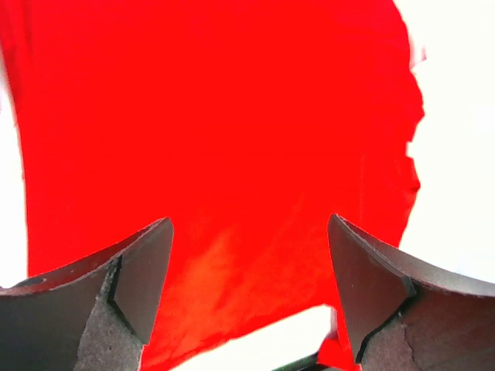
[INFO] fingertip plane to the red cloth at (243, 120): 23 cm.
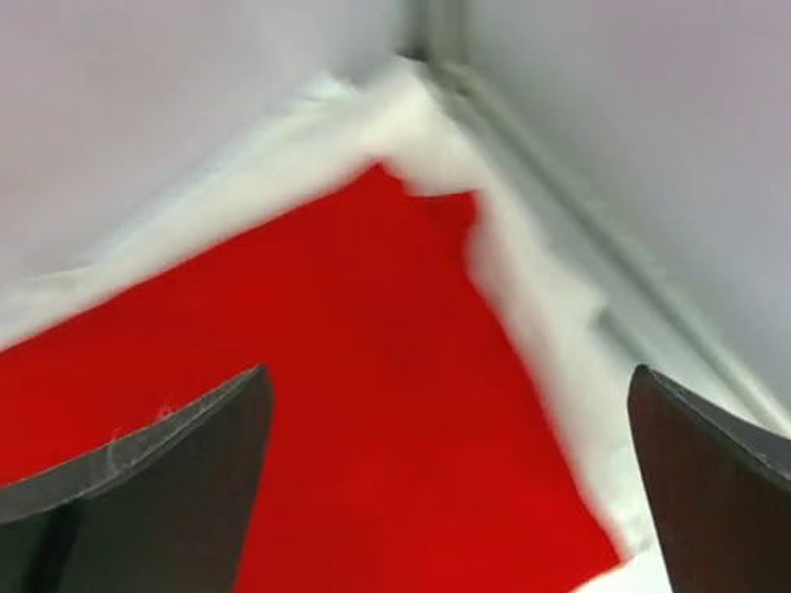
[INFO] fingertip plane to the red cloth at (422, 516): 3 cm.
